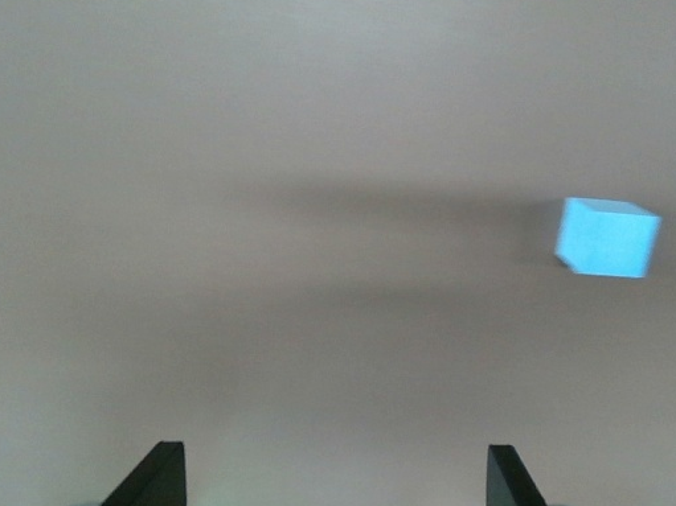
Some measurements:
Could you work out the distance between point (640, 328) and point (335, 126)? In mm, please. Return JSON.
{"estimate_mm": 397}
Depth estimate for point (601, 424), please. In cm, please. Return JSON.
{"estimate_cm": 58.9}
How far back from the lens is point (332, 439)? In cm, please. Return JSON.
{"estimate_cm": 61.7}
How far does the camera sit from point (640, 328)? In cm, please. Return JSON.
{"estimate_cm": 54.2}
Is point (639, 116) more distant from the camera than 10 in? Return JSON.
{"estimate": true}
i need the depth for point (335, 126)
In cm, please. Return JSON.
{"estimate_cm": 49.0}
